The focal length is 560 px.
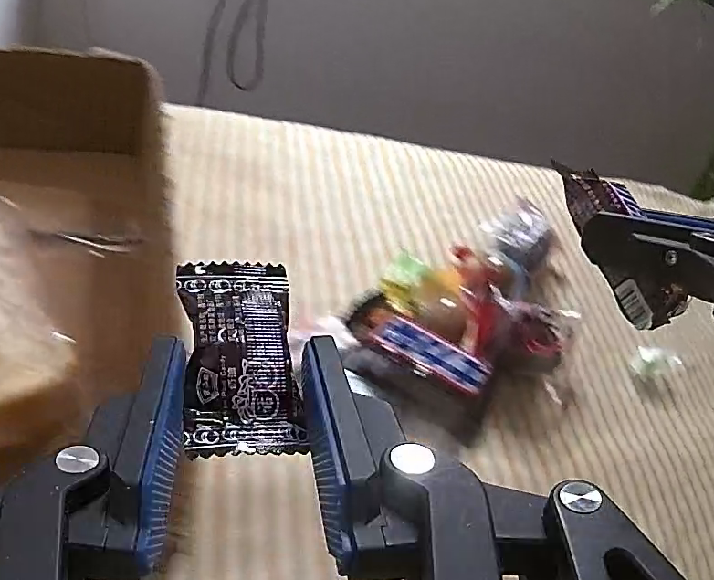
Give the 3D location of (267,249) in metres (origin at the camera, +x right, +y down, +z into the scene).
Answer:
(-0.047, -0.021, 0.292)

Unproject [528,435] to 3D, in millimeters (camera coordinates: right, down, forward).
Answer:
(86, 73, 265)

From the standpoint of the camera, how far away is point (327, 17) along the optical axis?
0.622 meters

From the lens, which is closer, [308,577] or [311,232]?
[308,577]

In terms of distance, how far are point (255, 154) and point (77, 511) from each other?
0.975 feet

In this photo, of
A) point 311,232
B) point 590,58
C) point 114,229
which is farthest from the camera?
point 590,58

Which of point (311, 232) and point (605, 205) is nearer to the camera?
point (605, 205)

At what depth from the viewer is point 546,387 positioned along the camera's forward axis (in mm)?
290

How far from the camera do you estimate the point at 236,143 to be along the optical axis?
34.5 cm

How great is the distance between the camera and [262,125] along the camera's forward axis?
0.368m

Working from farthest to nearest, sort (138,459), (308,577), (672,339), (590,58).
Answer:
(590,58) > (672,339) > (308,577) > (138,459)

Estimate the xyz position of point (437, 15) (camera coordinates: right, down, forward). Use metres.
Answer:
(0.114, -0.337, 0.644)

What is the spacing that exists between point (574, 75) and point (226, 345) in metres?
0.784

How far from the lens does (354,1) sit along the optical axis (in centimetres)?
61.2

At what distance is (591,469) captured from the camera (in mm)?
260

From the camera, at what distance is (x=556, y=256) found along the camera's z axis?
379 mm

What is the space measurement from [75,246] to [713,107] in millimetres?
1036

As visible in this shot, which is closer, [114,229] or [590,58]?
[114,229]

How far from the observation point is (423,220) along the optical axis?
354mm

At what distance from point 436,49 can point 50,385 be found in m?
0.651

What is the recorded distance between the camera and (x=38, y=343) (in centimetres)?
16.6

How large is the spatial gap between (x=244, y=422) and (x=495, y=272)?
227 mm

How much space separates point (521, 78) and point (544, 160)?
0.161 metres
